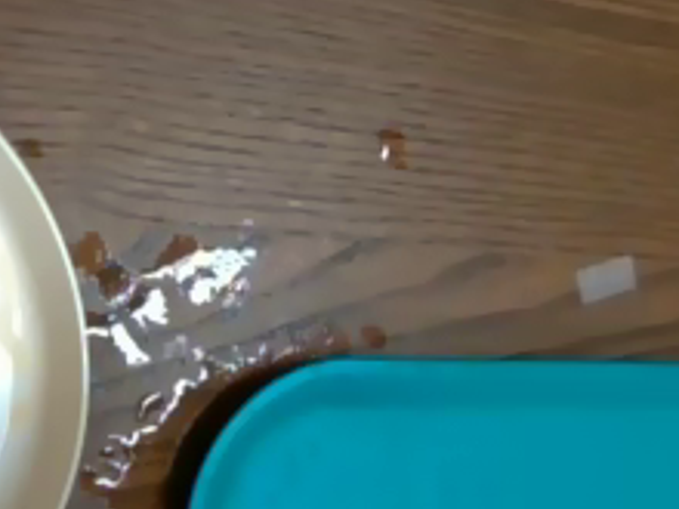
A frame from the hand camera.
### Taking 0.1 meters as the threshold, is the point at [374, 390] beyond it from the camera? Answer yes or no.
yes

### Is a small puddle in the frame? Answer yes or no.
yes

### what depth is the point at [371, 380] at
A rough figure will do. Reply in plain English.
About 0.31 meters.

